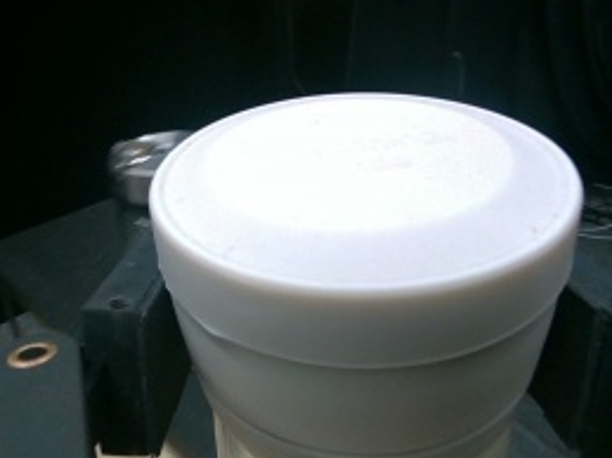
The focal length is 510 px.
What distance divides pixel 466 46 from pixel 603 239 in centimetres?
87.3

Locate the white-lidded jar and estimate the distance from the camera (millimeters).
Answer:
(365, 291), 51 millimeters

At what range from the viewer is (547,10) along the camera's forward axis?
191.6 cm

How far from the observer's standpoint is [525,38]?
205.7 centimetres

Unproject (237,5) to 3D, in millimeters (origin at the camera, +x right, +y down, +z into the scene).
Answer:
(-159, -517, 1171)

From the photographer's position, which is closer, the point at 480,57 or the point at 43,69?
the point at 43,69

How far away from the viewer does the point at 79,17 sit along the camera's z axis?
37.23 inches

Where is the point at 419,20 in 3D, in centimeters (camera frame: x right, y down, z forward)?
(35.7, -66.1, 161.2)

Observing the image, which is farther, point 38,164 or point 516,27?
point 516,27

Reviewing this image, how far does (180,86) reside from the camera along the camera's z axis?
114.9 cm

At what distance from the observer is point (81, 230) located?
0.357 metres

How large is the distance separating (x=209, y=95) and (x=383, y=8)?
2.074 feet

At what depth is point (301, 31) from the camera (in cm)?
133.2

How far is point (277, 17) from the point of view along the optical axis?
1245mm

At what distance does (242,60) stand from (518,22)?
1355 mm

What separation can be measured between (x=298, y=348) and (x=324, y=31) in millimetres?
1439

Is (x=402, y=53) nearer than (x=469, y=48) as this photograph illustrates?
Yes

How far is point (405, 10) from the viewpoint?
5.114 feet
